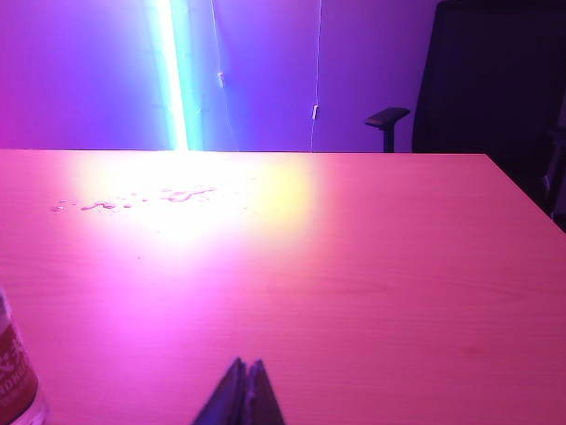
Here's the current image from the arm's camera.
(1) Where along the depth axis is the dark office chair, counting from the camera? Don't guess: give 'unknown' if it isn't shown.
Solution: 1.354 metres
(2) distance from camera to pixel (x=429, y=70)?
Solution: 1.486 metres
(3) How much farther from the camera is pixel (x=496, y=146) than pixel (x=106, y=239)?
Solution: 0.935 metres
